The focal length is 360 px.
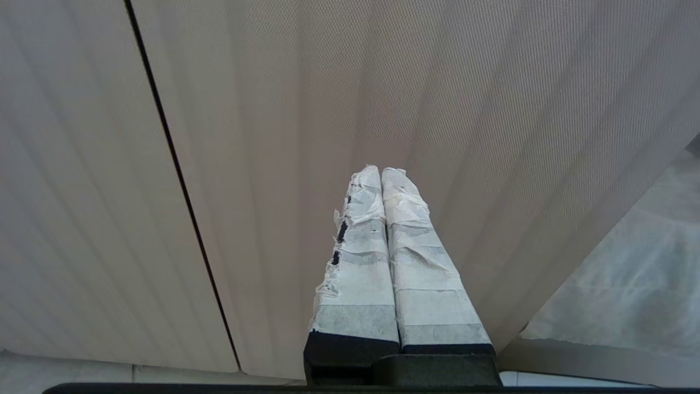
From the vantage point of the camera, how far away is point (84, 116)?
0.925ft

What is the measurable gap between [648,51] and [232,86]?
280 millimetres

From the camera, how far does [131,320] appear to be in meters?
0.539

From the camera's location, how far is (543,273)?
15.38 inches

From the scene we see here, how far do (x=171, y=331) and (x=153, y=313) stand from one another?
0.190ft

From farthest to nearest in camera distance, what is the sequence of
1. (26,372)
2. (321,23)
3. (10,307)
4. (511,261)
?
(26,372) → (10,307) → (511,261) → (321,23)

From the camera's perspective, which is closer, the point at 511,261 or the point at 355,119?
the point at 355,119

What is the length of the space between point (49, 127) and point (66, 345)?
53.7 cm

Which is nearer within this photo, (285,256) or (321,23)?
(321,23)

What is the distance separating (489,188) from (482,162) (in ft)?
0.101

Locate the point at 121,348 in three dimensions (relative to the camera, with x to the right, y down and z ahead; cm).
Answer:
(-41.3, 26.1, 62.8)

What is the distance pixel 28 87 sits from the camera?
10.51 inches

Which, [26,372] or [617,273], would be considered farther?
[26,372]

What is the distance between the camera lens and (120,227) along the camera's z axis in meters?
0.376

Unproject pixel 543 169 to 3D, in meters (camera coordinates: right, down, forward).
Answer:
(0.158, -0.026, 0.297)

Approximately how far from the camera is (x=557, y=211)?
1.078 feet

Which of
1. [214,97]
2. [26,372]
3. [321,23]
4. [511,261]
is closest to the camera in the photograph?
[321,23]

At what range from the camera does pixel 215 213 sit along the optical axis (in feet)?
1.140

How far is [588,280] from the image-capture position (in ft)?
1.312

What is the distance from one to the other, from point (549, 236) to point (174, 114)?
13.98 inches

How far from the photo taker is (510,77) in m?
0.246

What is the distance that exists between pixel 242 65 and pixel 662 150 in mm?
326

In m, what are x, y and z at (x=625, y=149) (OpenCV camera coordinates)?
(0.214, -0.040, 0.281)
